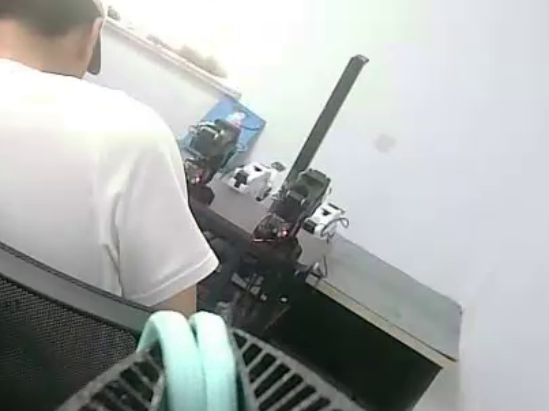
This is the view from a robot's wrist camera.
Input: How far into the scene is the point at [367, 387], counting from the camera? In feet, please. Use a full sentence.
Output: From the look of it, the point at [367, 387] is 5.7 ft from the camera.
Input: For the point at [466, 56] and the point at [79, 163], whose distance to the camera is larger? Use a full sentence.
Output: Measured from the camera, the farther of the point at [466, 56] and the point at [79, 163] is the point at [466, 56].
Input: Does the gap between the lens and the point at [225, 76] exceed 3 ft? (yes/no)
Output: yes
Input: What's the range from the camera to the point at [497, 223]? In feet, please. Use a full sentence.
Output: The z-distance from the camera to the point at [497, 223] is 6.4 ft.
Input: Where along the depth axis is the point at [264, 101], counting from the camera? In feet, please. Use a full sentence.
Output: The point at [264, 101] is at a depth of 7.1 ft.
